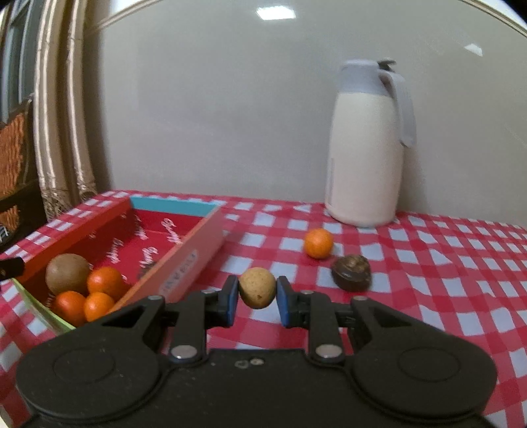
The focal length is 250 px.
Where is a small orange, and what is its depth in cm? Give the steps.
Pixel: (317, 241)
Endpoints: (318, 228), (318, 259)
Apparent span = 259 - 228 = 31 px
True span: about 3.7 cm
Depth = focal length * true span / apparent span = 250 * 3.7 / 31 = 29.8 cm
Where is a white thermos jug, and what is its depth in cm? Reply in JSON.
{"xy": [374, 120], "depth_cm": 29.9}
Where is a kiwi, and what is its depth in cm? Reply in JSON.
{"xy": [66, 271], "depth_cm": 20.3}
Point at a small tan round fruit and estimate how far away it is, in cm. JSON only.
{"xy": [257, 281], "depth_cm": 12.5}
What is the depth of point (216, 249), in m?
0.32
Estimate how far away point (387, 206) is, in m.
0.36
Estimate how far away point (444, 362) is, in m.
0.04
